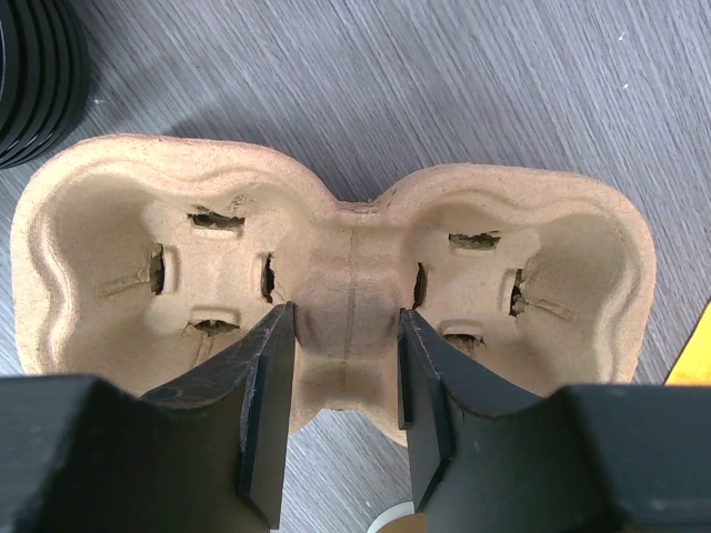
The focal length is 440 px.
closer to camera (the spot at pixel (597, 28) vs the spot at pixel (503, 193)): The spot at pixel (503, 193)
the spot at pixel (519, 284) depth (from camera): 18.9 centimetres
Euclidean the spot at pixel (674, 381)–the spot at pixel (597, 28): 19.3 centimetres
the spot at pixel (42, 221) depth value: 13.0 centimetres
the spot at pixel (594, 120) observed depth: 20.2 centimetres
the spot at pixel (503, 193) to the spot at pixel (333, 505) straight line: 20.4 centimetres
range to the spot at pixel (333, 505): 24.9 centimetres
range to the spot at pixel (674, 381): 24.3 centimetres
